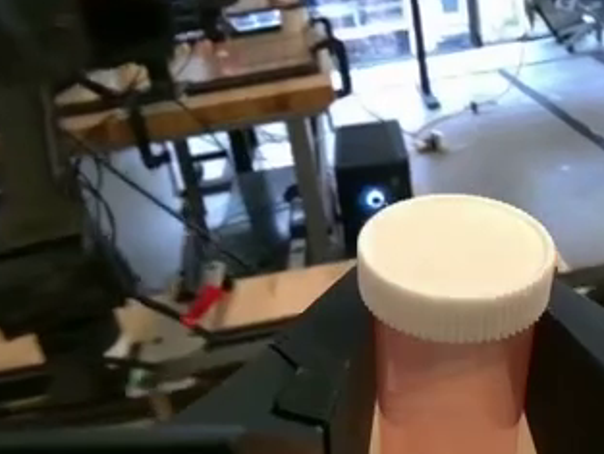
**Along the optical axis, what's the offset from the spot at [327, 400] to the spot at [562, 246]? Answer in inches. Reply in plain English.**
Compared with the spot at [327, 400], the spot at [562, 246] is farther from the lens by 81.5 in.

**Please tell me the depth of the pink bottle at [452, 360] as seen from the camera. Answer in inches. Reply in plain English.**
The pink bottle at [452, 360] is at a depth of 3.1 in.

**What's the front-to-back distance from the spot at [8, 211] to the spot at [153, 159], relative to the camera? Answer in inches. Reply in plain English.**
Compared with the spot at [8, 211], the spot at [153, 159] is farther from the lens by 38.7 in.

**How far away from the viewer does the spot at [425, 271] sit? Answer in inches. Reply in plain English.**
Seen from the camera, the spot at [425, 271] lies at a depth of 3.1 in.

